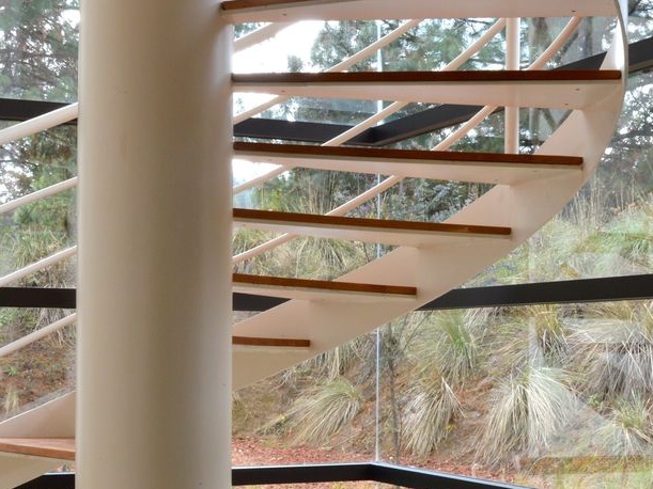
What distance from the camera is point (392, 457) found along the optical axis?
5.05 metres

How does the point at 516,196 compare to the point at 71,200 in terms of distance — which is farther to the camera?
the point at 71,200

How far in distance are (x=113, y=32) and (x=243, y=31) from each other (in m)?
1.38

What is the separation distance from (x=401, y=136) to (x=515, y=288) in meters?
1.07

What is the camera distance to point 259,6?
135 inches

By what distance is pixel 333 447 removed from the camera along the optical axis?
16.8 ft

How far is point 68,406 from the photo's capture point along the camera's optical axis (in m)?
4.36

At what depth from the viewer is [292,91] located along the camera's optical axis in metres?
3.59

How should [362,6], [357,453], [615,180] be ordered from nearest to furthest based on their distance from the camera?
[362,6], [615,180], [357,453]

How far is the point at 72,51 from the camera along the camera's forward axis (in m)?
4.77

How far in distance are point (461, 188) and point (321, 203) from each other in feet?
1.99

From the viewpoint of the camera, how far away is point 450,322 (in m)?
4.80

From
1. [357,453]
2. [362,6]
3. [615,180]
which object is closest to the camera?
[362,6]

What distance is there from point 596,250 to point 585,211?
0.15 m

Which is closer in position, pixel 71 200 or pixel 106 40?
pixel 106 40

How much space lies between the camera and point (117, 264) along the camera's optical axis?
11.3ft

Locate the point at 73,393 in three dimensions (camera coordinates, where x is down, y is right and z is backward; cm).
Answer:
(52, -88, -445)

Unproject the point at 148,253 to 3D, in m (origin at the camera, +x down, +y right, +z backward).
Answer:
(0.03, -0.47, -3.42)

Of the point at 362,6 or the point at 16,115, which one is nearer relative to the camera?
the point at 362,6

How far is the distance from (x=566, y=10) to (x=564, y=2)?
0.06 metres

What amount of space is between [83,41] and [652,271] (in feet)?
5.84

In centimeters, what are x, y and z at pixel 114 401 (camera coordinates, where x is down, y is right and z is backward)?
(42, -56, -342)

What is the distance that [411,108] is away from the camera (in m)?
5.19
